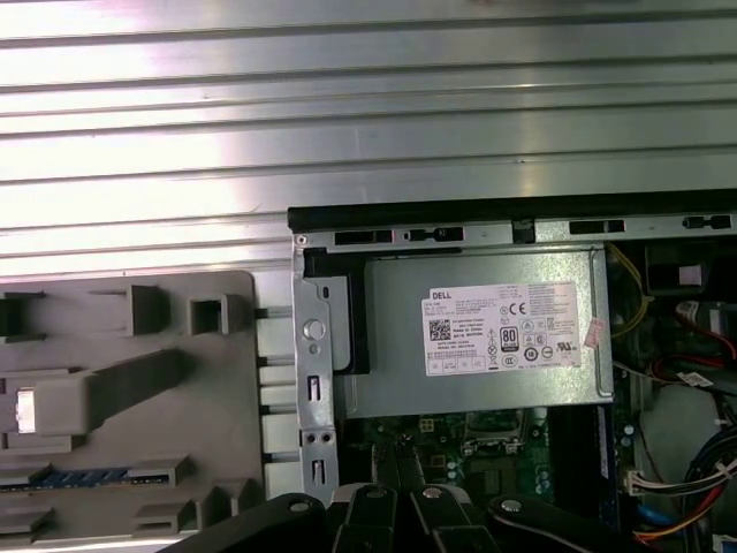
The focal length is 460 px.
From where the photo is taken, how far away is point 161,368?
342 millimetres

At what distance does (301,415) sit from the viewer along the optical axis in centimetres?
20.8

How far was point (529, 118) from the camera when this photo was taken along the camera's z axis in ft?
1.288

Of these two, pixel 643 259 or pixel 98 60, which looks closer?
pixel 643 259

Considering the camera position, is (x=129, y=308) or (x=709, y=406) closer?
(x=129, y=308)

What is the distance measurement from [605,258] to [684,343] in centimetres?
21.3

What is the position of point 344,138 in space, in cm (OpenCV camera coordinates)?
(-2.1, -12.2, 38.9)

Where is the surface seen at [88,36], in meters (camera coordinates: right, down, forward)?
(-0.241, -0.211, 0.387)

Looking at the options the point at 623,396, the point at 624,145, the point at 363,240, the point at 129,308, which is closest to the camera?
the point at 363,240

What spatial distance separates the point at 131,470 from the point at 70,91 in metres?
0.319

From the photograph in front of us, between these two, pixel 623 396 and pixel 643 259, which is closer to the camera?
pixel 643 259

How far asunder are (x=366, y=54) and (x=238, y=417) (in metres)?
0.326

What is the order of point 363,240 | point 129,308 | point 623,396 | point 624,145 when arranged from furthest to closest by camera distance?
point 624,145
point 623,396
point 129,308
point 363,240

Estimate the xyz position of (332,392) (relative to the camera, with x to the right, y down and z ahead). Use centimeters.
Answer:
(-1.7, 5.0, 20.9)

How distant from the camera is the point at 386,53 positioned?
0.392 m

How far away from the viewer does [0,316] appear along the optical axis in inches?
14.02

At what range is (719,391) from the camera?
0.291m

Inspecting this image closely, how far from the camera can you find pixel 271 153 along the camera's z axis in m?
0.387

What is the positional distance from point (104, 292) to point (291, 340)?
148mm

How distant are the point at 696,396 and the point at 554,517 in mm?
368

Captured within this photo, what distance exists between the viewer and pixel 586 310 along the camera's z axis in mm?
226

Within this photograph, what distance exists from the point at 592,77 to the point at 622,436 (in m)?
0.305

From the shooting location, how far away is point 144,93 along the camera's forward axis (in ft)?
1.267
